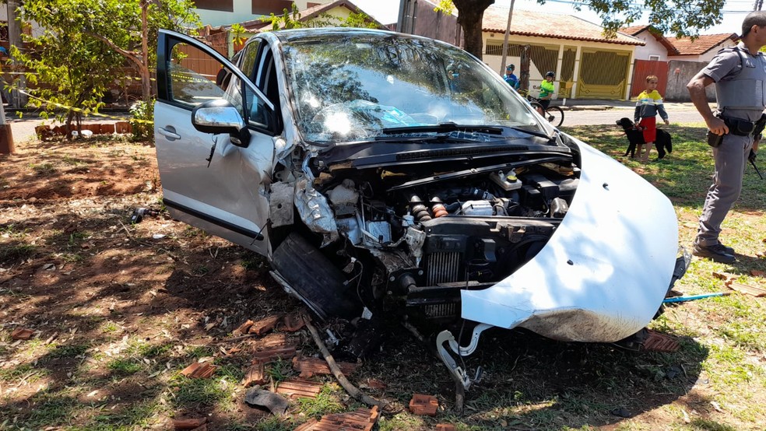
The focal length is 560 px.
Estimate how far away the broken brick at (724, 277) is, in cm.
460.2
